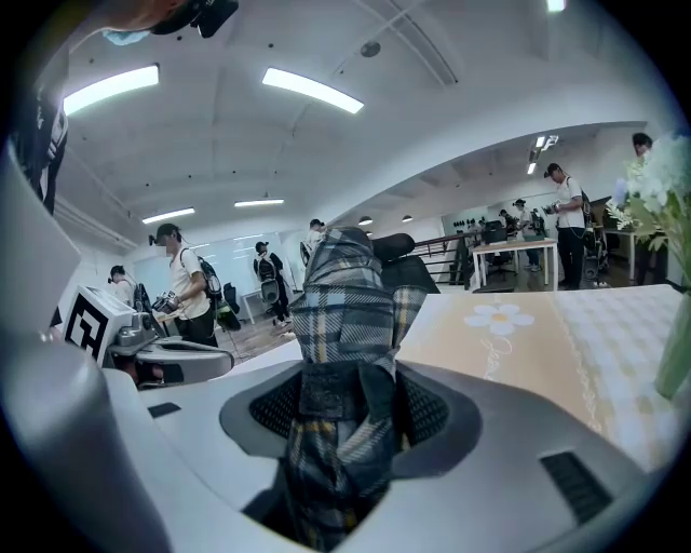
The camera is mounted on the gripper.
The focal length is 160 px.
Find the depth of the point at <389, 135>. I'd say 2.40 meters.
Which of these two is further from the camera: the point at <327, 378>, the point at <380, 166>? That's the point at <380, 166>.
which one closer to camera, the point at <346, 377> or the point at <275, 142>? The point at <346, 377> sits closer.
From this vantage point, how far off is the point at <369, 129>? I'd say 2.58 meters.
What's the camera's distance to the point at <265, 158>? That's 3.05 meters.
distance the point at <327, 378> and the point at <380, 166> I get 3.54 meters.
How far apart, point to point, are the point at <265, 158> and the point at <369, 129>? I get 2.41 meters.
